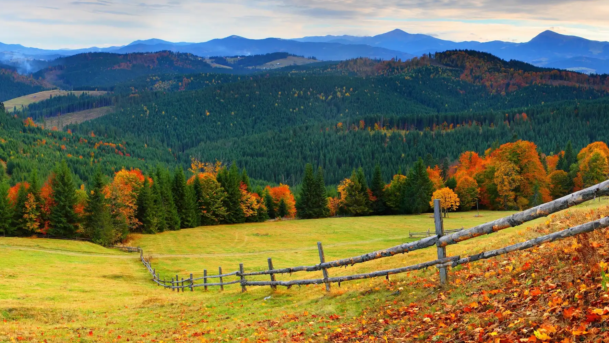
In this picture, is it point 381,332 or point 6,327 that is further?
point 6,327

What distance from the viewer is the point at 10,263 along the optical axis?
1655 inches

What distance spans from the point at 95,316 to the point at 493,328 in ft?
59.6

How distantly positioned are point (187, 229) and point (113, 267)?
31813 millimetres

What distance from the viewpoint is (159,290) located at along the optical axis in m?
32.3

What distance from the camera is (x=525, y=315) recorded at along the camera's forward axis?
8.43 m

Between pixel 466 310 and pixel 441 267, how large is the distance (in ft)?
9.02

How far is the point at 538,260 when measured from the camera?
36.2 feet

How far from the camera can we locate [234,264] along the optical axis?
4629cm

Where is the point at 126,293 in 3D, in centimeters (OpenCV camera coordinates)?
(-1202, 820, 2935)

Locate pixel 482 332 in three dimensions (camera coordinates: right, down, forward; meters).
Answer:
(3.51, 3.18, 8.48)

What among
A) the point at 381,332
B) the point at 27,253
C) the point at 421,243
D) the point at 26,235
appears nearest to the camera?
the point at 381,332

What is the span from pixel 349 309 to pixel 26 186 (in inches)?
2686

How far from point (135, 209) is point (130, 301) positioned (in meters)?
49.7

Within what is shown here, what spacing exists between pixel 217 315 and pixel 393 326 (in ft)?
30.5

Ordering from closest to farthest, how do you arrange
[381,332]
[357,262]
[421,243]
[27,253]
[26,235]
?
[381,332] → [421,243] → [357,262] → [27,253] → [26,235]

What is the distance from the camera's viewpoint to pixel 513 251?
11943 mm

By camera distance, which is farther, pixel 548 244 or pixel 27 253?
pixel 27 253

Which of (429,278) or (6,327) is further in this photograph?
(6,327)

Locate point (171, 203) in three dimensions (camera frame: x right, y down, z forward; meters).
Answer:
(-23.13, 5.49, 75.34)

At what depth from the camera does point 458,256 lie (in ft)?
40.5

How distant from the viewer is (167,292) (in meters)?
30.2

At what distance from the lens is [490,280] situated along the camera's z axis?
37.3ft
